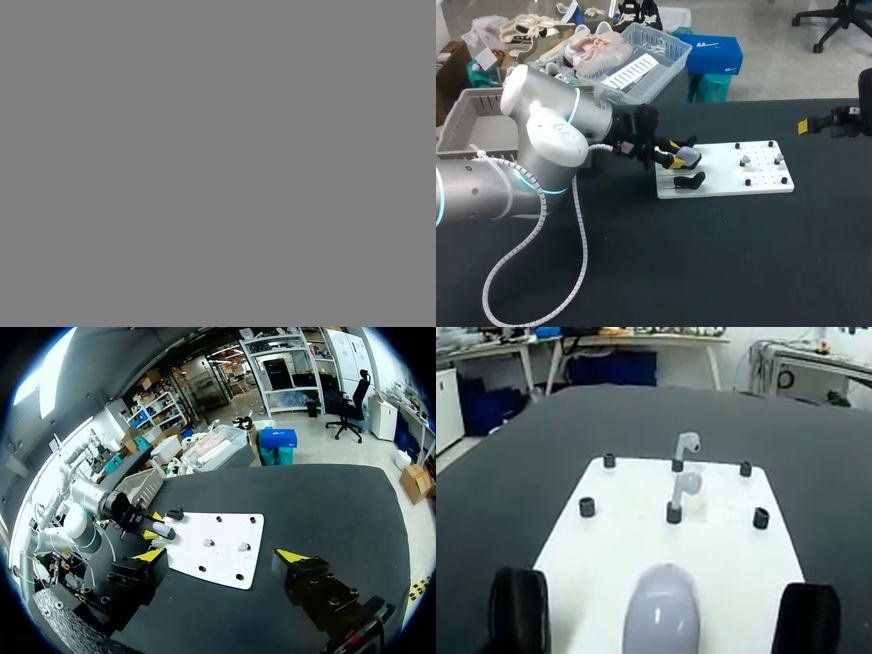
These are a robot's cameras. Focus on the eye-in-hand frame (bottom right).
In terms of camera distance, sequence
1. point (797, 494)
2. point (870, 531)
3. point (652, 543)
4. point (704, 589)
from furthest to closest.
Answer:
point (797, 494) > point (870, 531) > point (652, 543) > point (704, 589)

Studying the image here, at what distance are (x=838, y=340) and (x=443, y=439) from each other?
10.925 feet

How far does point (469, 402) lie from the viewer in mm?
2620

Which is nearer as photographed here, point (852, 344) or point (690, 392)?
point (690, 392)

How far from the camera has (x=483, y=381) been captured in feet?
9.624

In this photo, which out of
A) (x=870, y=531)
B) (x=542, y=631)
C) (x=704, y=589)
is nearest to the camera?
(x=542, y=631)

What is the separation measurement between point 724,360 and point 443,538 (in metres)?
2.950

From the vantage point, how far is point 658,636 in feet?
0.294

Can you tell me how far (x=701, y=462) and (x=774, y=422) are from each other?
0.714ft

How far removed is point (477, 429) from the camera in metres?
2.710

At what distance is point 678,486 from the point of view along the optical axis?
22.9 centimetres

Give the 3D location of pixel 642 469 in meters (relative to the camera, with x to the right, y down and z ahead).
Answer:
(-0.010, -0.019, 0.313)

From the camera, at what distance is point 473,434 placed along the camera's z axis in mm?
2727

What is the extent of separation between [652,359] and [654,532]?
9.000 ft

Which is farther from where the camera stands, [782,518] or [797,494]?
[797,494]

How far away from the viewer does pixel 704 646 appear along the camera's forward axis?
0.494 feet

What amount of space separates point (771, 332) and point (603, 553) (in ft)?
9.849

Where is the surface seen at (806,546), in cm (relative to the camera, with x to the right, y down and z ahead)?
(10.8, 3.8, 23.1)

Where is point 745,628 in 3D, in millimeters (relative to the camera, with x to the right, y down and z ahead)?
(45, 67, 160)

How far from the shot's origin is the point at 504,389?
2.809 m

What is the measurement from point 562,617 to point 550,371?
2.913 metres

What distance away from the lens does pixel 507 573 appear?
137 millimetres

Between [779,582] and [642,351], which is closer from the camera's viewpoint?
[779,582]
